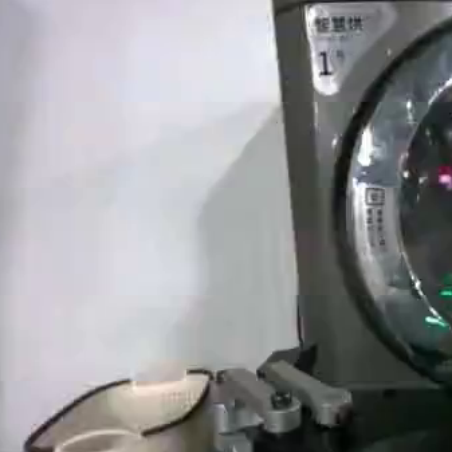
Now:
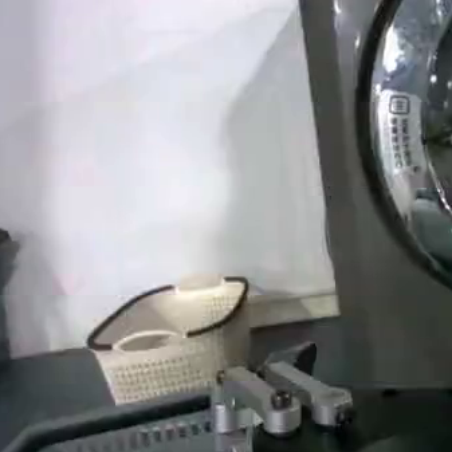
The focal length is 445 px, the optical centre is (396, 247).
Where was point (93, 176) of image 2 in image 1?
[57, 264]
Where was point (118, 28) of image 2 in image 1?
[103, 124]
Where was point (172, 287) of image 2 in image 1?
[128, 381]
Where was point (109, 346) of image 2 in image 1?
[50, 450]
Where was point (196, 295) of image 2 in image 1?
[155, 390]
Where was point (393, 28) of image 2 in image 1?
[369, 129]
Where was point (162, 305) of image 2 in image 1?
[117, 401]
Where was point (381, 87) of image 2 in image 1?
[357, 181]
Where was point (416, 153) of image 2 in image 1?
[390, 242]
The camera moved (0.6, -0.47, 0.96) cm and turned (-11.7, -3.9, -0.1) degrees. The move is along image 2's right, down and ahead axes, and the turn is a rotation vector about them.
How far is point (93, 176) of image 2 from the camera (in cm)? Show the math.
In image 1: (57, 264)
Lens distortion: too large to triangulate
Depth by eye ≈ 107.2 cm
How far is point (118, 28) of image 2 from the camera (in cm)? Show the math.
In image 1: (103, 124)
Lens distortion: small
Without the rotation = (103, 124) rotated by (11.7, 3.9, 0.1) degrees = (124, 26)
Disparity in x = 124 - 118 = 6 px, too small to triangulate
Depth by eye ≈ 102.2 cm
